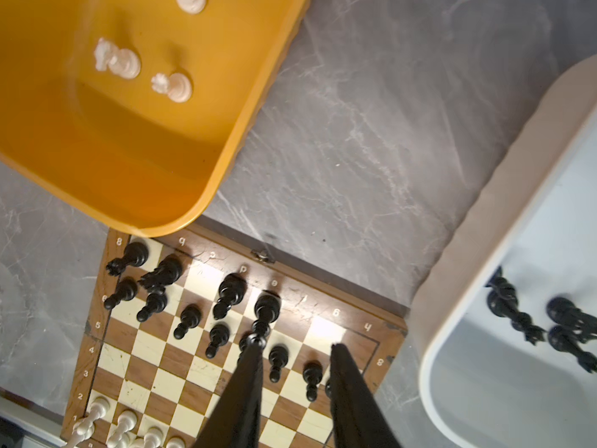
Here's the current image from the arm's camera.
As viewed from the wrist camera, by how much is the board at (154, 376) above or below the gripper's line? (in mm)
Down 151mm.
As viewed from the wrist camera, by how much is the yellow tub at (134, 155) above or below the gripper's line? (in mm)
Up 16mm.
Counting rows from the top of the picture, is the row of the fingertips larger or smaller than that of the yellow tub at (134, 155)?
Larger.
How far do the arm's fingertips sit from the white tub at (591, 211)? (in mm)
230mm.
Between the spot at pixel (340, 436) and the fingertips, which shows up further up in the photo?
The fingertips.
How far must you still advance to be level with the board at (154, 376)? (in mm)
93mm.
